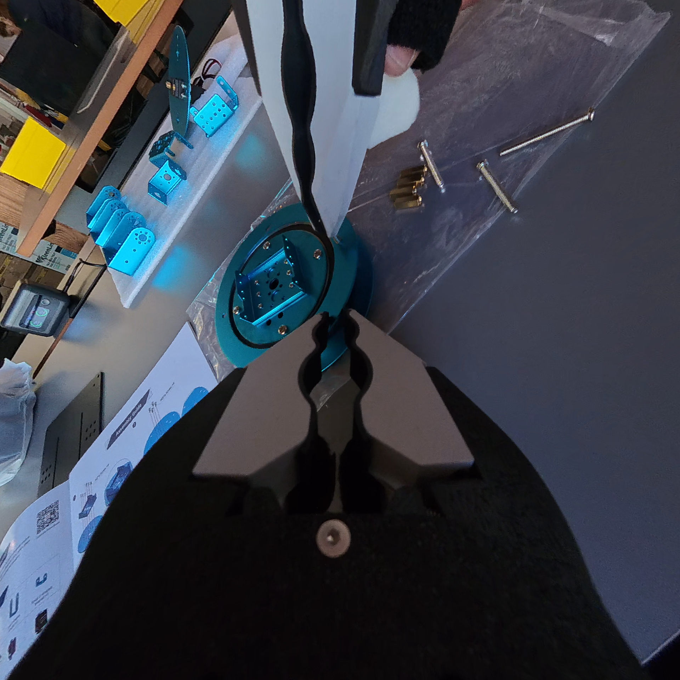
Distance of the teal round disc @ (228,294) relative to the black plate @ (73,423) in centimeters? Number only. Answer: 28.9
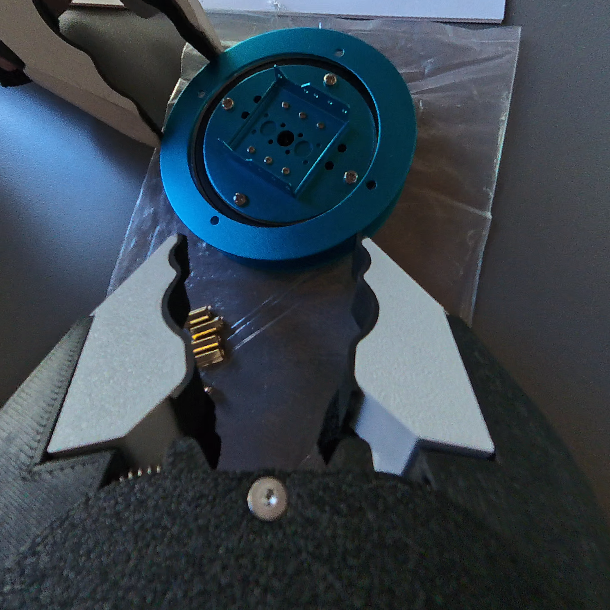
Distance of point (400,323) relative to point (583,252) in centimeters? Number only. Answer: 12.0
